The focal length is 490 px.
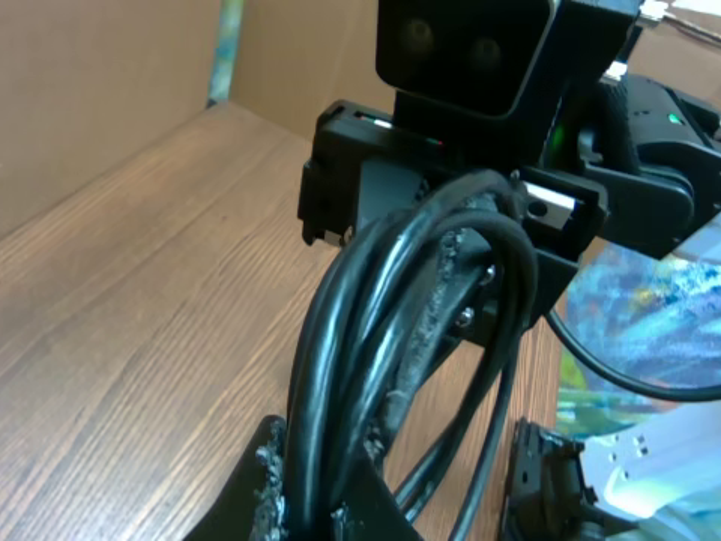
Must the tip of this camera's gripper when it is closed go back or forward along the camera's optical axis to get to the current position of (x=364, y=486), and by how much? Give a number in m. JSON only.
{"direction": "back", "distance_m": 0.027}

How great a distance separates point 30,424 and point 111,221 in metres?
0.33

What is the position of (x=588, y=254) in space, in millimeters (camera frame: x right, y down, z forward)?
(441, -31, 993)

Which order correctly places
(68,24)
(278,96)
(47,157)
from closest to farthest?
(68,24) < (47,157) < (278,96)

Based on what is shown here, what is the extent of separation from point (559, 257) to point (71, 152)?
72.5 cm

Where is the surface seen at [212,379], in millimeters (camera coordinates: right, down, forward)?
(-186, 136, 597)

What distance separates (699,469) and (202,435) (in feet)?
1.55

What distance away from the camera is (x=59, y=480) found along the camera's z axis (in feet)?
1.53

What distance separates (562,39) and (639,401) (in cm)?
125.2

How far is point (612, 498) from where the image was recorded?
1.492 feet

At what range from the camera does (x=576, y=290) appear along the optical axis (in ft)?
3.46

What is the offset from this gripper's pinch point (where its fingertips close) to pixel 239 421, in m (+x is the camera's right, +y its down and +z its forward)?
(-0.136, 0.147, 0.480)

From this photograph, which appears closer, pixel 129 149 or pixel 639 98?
pixel 639 98

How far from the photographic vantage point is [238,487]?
0.07 m

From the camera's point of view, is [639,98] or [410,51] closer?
[410,51]

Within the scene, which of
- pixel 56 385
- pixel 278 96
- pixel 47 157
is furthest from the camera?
pixel 278 96

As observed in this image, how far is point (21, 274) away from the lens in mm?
600

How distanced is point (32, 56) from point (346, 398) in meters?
0.66

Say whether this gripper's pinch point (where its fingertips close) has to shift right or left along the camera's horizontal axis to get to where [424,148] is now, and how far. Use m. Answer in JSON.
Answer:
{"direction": "right", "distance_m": 0.031}

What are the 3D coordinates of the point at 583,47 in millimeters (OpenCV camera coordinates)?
(55, -56, 127)

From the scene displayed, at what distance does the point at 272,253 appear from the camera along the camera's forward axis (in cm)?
78.0

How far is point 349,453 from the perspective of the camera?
7.8 cm

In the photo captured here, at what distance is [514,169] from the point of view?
0.562 ft

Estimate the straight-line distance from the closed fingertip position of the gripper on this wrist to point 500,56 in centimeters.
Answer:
10.9

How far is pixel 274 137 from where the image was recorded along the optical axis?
1001 millimetres

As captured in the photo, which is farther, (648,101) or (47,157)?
(47,157)

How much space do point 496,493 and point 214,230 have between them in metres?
0.55
